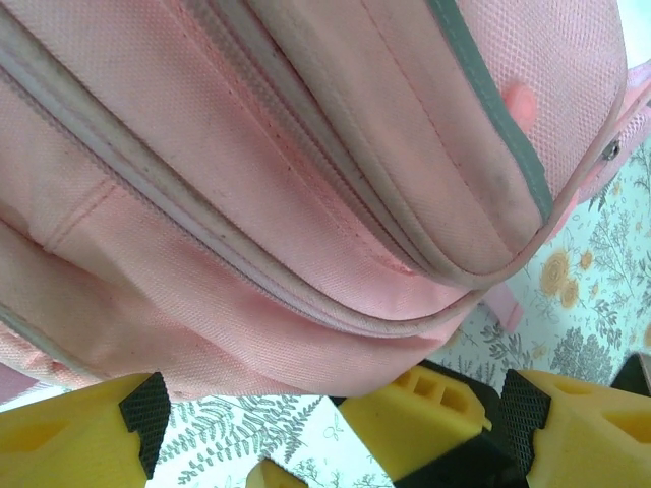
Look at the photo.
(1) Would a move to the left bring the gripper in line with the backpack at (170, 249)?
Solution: Yes.
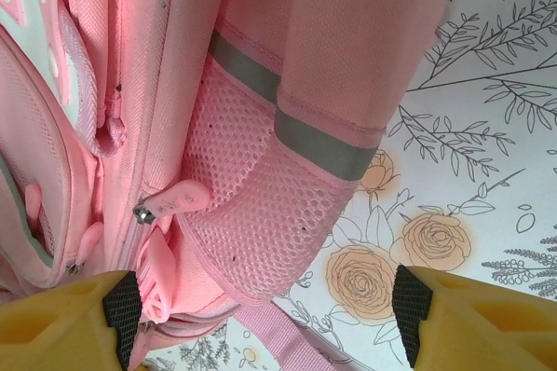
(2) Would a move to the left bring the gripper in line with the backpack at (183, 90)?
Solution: Yes.
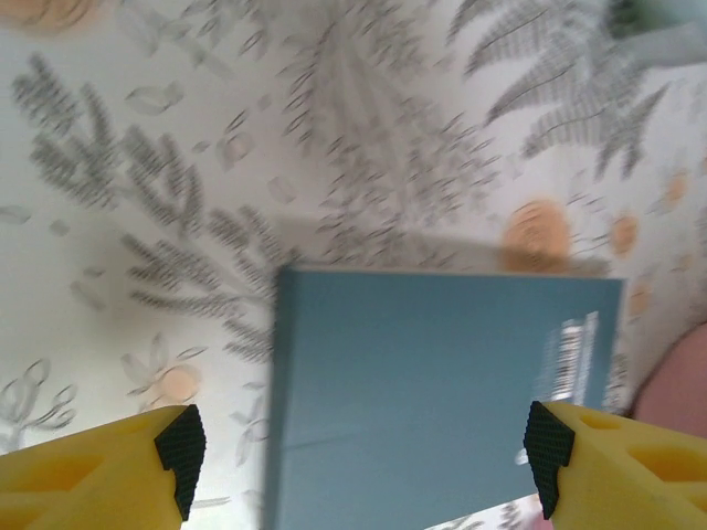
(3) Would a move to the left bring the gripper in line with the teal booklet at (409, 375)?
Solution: No.
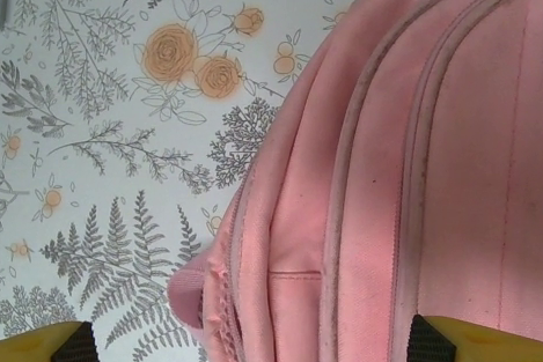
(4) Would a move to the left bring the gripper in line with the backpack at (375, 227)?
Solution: No.
